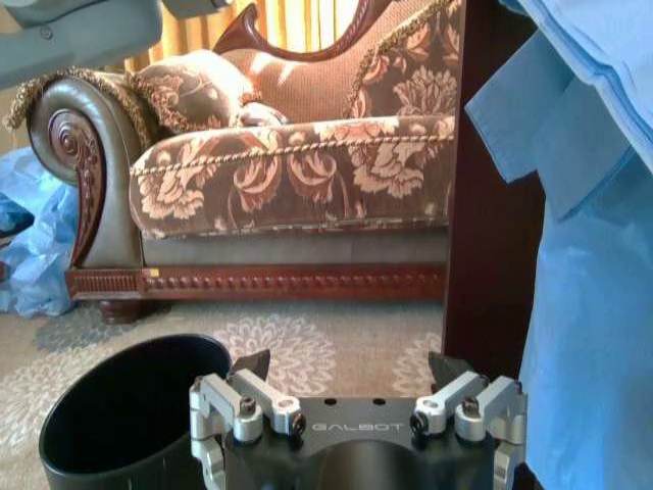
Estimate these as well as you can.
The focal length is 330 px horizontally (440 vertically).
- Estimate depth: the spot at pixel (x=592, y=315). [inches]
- Its depth is about 9.7in.
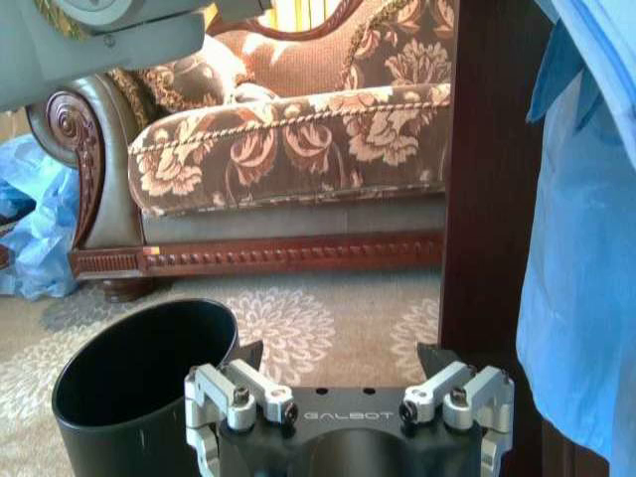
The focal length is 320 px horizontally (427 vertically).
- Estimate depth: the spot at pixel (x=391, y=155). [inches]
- Its depth is about 34.0in.
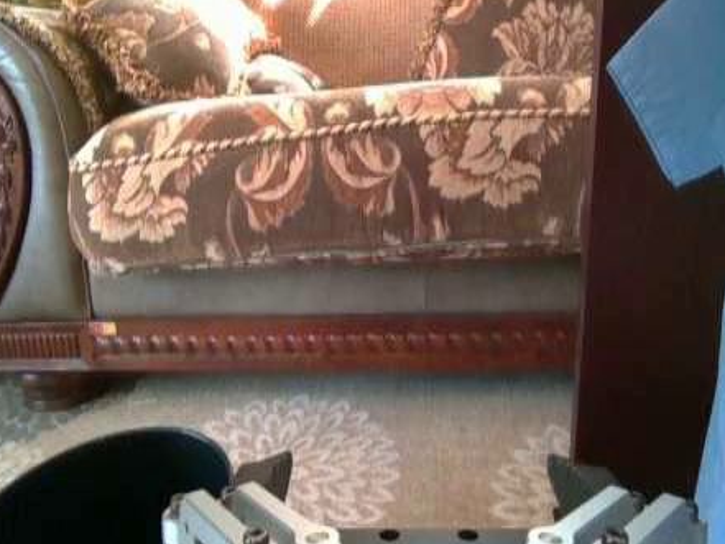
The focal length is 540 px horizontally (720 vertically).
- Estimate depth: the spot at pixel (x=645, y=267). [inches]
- Its depth is about 23.1in.
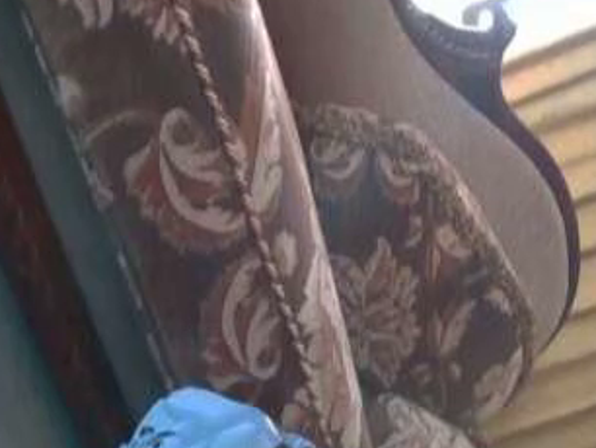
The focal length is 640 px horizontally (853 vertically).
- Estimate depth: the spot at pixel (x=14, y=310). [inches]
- Its depth is about 36.7in.
